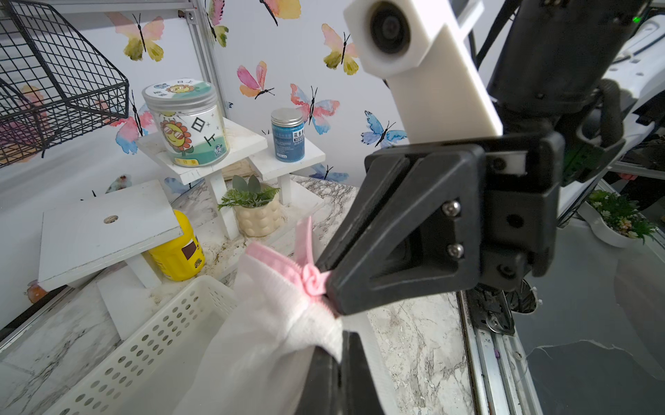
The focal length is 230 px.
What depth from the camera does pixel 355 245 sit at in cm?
9.5

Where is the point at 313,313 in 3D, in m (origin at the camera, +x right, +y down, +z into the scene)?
(-0.008, 0.036, 0.086)

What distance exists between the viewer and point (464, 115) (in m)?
0.10

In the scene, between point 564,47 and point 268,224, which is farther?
point 268,224

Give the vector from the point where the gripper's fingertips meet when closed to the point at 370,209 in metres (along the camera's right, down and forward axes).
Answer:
(0.016, -0.051, 0.011)

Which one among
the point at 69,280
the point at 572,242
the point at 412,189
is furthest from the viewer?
the point at 572,242

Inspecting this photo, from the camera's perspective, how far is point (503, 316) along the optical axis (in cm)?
43.6

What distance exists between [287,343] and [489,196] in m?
0.10

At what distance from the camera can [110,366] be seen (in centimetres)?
28.6

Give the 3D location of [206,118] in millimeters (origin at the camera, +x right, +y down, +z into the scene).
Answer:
(-171, -116, 309)

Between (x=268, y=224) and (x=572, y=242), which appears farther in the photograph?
(x=572, y=242)

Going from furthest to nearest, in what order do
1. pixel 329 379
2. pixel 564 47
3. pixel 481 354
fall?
pixel 481 354 → pixel 564 47 → pixel 329 379

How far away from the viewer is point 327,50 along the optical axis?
587 millimetres

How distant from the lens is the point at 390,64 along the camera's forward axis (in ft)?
0.31

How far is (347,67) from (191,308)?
0.60 m

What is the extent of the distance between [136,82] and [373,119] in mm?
561

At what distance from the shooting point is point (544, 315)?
1.506 ft

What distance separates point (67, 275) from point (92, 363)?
0.548ft

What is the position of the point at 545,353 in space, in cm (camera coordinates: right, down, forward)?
(36.5, 23.2, 40.5)

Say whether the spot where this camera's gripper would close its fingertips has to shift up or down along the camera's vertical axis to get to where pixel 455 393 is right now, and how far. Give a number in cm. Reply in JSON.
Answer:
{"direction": "down", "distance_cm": 21.0}

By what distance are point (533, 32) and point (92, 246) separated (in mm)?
484

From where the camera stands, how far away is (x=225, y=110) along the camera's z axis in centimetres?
73.7

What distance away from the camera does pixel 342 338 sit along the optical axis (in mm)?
83

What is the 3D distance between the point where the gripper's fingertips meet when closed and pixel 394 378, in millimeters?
345

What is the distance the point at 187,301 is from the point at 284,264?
1.178 feet

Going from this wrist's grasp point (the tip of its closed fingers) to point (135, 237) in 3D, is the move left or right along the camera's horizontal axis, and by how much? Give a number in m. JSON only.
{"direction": "left", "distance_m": 0.278}

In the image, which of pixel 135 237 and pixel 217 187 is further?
pixel 217 187
